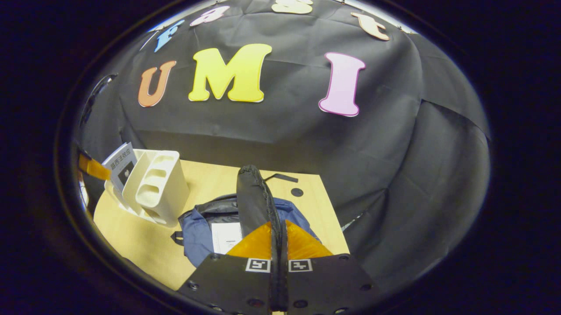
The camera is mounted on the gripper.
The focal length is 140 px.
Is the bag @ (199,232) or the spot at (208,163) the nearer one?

the bag @ (199,232)

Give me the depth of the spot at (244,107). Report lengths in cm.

53.0 centimeters

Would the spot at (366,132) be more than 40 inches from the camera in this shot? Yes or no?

no

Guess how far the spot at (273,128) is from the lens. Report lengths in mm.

574 millimeters

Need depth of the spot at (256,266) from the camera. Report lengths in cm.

6.4 centimeters

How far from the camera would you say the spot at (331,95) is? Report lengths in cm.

45.8 centimeters

